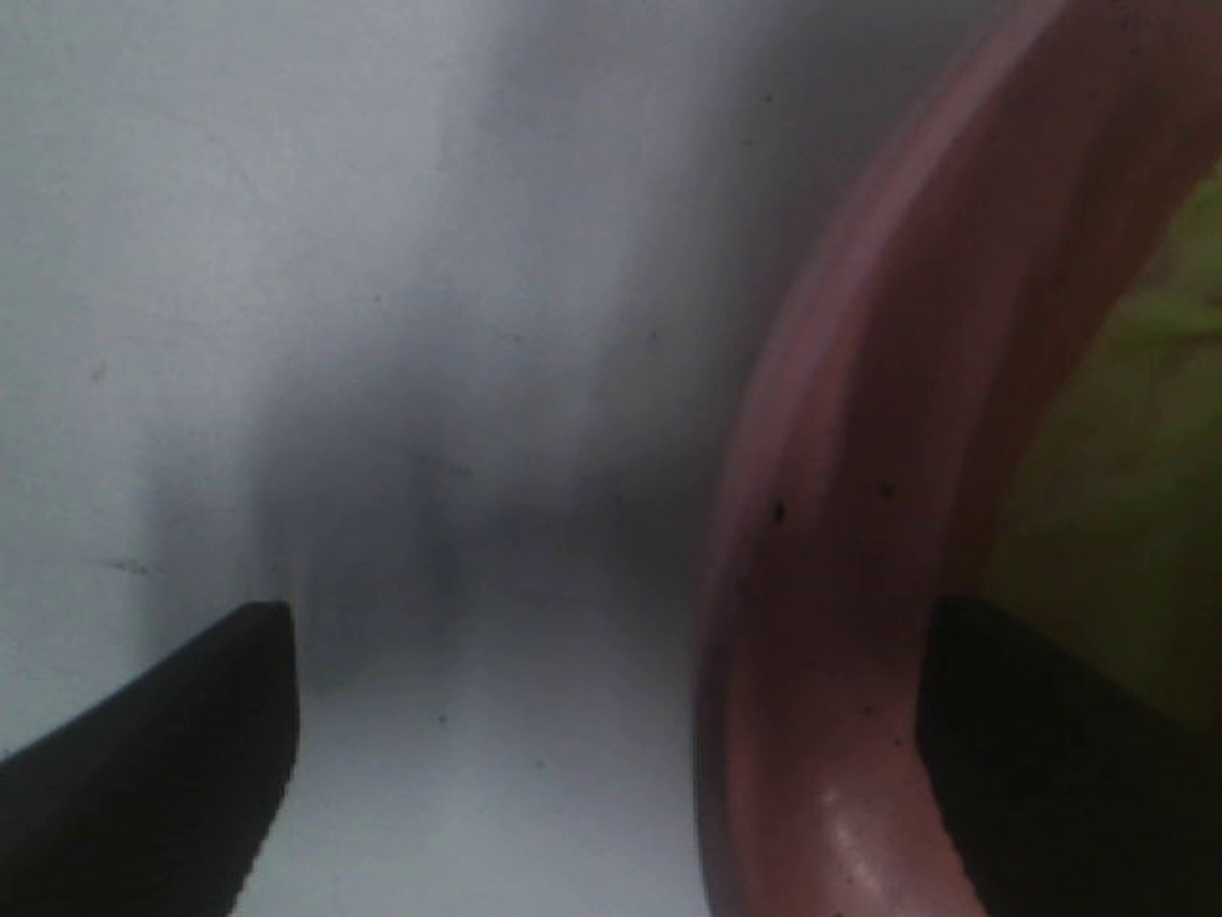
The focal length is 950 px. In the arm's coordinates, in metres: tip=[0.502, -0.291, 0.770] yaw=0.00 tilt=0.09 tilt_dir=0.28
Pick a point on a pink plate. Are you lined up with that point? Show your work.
Pink plate: at (841, 480)
Going straight down, the gripper lands at: (601, 613)
Offset right in the image ≈ 0.029 m
Offset up in the image ≈ 0.023 m
Image right, in the arm's axes = (cos(yaw), sin(yaw)) = (cos(0.00), sin(0.00)) = (1.000, 0.000)
Image up, in the arm's axes = (-sin(yaw), cos(yaw)) = (0.000, 1.000)
Move = offset right * image right + offset up * image up = 0.029 * (1.000, 0.000) + 0.023 * (0.000, 1.000) = (0.029, 0.023) m
New position = tip + move = (0.502, -0.291) + (0.029, 0.023) = (0.531, -0.268) m
Distance to move = sqrt(0.029^2 + 0.023^2) = 0.037 m
Lined up (within 0.02 m)? 0.037 >= 0.02, so no
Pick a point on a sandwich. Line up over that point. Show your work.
Sandwich: at (1146, 440)
Going straight down, the gripper lands at: (601, 613)
Offset right in the image ≈ 0.063 m
Offset up in the image ≈ 0.031 m
Image right, in the arm's axes = (cos(yaw), sin(yaw)) = (cos(0.00), sin(0.00)) = (1.000, 0.000)
Image up, in the arm's axes = (-sin(yaw), cos(yaw)) = (0.000, 1.000)
Move = offset right * image right + offset up * image up = 0.063 * (1.000, 0.000) + 0.031 * (0.000, 1.000) = (0.063, 0.031) m
New position = tip + move = (0.502, -0.291) + (0.063, 0.031) = (0.565, -0.260) m
Distance to move = sqrt(0.063^2 + 0.031^2) = 0.070 m
Already lined up (within 0.02 m)? 0.070 >= 0.02, so no
